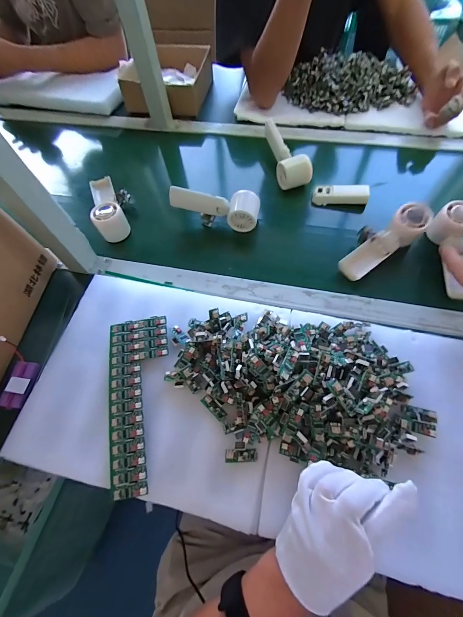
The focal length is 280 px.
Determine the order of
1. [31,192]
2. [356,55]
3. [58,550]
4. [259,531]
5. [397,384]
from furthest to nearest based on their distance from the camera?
[58,550]
[356,55]
[31,192]
[397,384]
[259,531]

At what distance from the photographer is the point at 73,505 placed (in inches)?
28.15

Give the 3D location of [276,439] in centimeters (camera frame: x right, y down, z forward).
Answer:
(5.5, 16.1, 33.8)

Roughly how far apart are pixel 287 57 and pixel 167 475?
0.832 m

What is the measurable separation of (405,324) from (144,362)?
1.297 ft

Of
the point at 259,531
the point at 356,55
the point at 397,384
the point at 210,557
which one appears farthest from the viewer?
the point at 356,55

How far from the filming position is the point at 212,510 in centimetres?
31.0

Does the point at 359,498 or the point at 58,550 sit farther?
the point at 58,550

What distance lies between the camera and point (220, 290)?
476mm

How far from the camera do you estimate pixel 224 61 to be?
69.9 centimetres

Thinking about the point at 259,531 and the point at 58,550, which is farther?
the point at 58,550

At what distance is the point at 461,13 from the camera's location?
1.699m

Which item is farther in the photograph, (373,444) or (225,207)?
(225,207)

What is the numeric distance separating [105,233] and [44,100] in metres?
0.677

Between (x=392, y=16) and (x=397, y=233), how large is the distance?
67.1 centimetres

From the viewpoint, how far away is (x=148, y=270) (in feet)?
1.677

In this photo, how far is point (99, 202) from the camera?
22.62 inches

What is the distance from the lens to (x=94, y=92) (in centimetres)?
86.7

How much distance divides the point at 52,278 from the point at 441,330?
658 mm

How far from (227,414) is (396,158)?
0.799 m

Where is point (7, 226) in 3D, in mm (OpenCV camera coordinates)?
(-333, -121, 409)

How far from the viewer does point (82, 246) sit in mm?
484

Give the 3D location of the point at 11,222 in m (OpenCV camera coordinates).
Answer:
(-0.333, -0.130, 0.418)
